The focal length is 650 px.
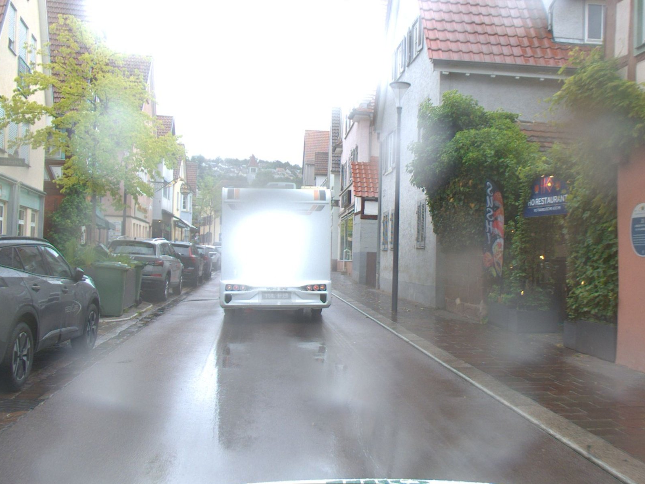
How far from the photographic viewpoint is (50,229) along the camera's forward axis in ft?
84.2

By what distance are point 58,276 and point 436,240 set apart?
1107cm

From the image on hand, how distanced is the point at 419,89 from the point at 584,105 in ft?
32.9

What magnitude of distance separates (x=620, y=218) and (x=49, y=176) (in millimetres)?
22664

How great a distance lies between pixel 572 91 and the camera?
890 centimetres

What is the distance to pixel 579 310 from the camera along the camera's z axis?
9709 millimetres

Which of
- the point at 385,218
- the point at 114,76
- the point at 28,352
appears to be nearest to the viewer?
the point at 28,352

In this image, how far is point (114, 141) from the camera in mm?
15084

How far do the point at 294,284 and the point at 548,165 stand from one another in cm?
527

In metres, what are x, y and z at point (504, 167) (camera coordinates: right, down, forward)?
(3.46, -1.34, 12.29)

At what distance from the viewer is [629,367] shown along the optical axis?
8.14 metres

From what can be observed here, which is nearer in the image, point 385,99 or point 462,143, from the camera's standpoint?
point 462,143

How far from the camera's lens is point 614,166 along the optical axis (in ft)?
28.5

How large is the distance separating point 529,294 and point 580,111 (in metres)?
3.85

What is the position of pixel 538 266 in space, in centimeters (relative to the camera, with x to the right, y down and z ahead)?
(385, 42, 1150)

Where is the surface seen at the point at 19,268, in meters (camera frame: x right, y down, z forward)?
(-3.00, 0.25, 6.54)

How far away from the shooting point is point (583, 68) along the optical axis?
8715 mm

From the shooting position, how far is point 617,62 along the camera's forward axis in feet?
26.9

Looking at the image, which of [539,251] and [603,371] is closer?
[603,371]

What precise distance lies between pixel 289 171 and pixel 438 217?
13.4 ft

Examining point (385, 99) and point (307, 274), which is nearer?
point (307, 274)

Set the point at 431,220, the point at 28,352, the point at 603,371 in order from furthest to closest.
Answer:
the point at 431,220, the point at 603,371, the point at 28,352

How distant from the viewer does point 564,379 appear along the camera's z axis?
735 centimetres
